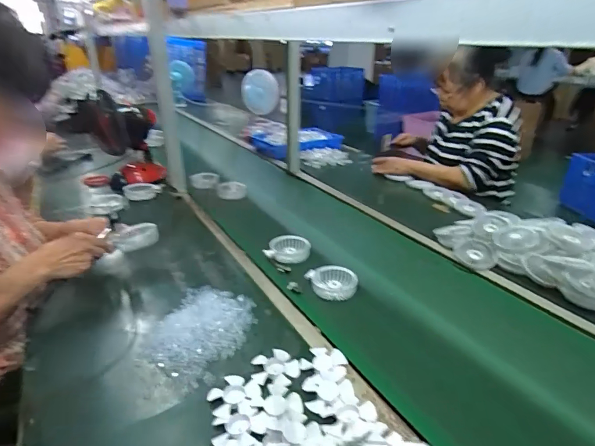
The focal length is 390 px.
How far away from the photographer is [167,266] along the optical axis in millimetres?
905

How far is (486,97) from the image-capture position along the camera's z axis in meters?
1.428

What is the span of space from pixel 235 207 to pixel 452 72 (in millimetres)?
844

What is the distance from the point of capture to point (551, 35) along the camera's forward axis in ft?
0.884

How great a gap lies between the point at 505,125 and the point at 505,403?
1108mm

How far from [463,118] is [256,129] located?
116.1cm

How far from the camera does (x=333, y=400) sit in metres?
0.548

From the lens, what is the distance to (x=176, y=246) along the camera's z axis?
1007 millimetres

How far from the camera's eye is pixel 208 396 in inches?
21.96

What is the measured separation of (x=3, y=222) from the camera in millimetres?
769

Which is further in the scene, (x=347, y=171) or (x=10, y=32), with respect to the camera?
(x=347, y=171)

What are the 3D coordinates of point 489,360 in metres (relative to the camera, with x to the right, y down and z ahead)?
(0.314, 0.226, 0.626)

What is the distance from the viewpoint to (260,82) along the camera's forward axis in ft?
7.676

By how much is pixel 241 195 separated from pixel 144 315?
0.661 m

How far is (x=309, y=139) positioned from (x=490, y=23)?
166.0 cm

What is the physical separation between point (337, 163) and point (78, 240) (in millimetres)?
1178

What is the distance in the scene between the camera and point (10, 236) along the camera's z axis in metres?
0.770

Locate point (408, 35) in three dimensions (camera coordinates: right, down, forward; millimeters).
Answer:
(109, -185, 386)

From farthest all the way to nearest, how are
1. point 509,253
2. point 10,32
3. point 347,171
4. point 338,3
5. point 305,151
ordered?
1. point 305,151
2. point 347,171
3. point 509,253
4. point 10,32
5. point 338,3

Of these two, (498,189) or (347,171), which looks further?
(347,171)

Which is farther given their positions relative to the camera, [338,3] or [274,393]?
[274,393]

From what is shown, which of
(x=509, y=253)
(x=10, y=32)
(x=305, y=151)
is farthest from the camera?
(x=305, y=151)

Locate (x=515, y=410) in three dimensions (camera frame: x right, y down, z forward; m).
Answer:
(0.317, 0.273, 0.554)
